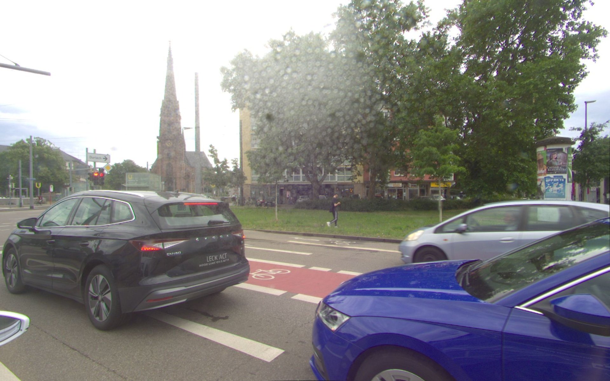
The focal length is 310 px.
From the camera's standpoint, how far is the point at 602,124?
756 inches

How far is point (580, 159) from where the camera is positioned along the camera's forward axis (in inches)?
782

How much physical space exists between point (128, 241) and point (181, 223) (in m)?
0.57

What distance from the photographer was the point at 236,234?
4380mm

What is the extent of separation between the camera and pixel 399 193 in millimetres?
56024

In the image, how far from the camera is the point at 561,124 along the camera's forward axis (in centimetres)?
2353

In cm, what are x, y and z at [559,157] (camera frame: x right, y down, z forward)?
(1207, -177, 1485)

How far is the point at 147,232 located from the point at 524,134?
2672 cm

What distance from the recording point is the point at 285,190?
52.2 metres

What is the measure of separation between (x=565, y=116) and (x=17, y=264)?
30234 mm

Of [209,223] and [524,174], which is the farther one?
[524,174]

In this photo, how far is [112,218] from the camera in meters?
3.81

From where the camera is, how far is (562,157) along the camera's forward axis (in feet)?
48.5

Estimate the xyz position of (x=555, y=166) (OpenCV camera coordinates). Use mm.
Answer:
(11931, -1350, 14854)

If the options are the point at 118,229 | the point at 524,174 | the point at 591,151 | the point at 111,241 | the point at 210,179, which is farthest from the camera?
the point at 210,179

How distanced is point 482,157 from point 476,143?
4.16ft

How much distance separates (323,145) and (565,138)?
1715cm

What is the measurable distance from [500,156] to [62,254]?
3209cm

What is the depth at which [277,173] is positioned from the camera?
18146 mm

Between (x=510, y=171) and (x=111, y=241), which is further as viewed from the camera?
(x=510, y=171)

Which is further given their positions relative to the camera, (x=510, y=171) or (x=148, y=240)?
(x=510, y=171)

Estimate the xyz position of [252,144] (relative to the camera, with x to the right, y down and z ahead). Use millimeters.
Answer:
(-8767, -8131, 51258)

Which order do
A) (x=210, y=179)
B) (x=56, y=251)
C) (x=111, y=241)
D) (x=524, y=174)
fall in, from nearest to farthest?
(x=111, y=241) → (x=56, y=251) → (x=524, y=174) → (x=210, y=179)
